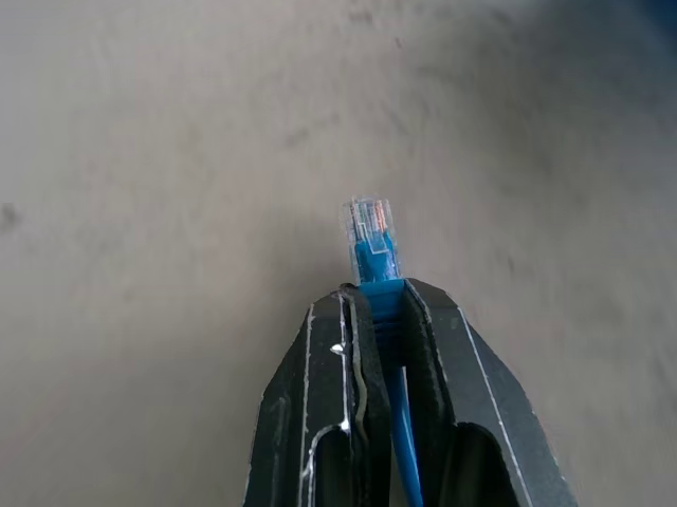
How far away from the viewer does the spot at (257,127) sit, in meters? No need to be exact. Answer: About 0.14 meters.
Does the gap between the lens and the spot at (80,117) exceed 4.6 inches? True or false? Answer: True.
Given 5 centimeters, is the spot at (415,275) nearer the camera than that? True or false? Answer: False.
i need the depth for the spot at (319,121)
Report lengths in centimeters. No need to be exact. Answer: About 13 centimeters.
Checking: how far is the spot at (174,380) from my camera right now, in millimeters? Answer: About 104 millimeters.
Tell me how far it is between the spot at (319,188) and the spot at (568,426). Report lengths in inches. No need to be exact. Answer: About 3 inches.
